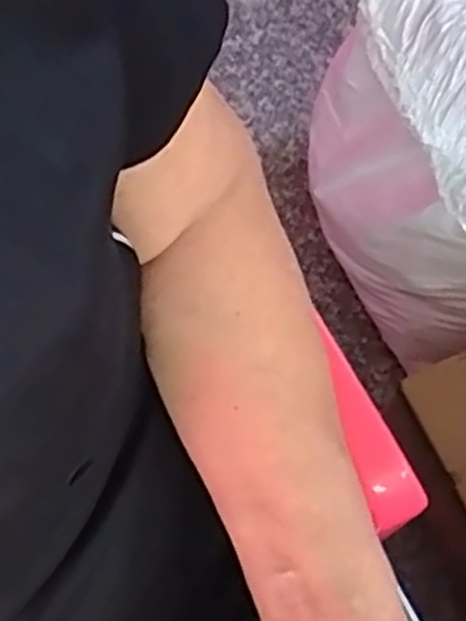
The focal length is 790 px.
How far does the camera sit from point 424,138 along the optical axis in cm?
67.8

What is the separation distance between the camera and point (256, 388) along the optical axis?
12.70 inches

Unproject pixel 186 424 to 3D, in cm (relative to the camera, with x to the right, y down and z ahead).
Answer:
(-2.0, 5.1, 34.5)

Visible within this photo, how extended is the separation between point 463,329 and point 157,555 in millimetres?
582

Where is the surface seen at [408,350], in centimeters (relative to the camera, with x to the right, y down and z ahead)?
(19.8, 4.7, 87.4)

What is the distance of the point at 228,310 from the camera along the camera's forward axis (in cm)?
33.2

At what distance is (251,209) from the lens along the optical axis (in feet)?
1.147

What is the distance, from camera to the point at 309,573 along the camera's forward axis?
295 millimetres

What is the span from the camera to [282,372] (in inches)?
12.85

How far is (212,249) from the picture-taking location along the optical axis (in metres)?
0.338

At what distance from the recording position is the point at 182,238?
33.9cm

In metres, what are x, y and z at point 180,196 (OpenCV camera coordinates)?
(-0.020, -0.044, 0.322)

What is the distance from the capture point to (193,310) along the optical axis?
327 millimetres

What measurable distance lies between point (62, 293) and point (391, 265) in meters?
0.652
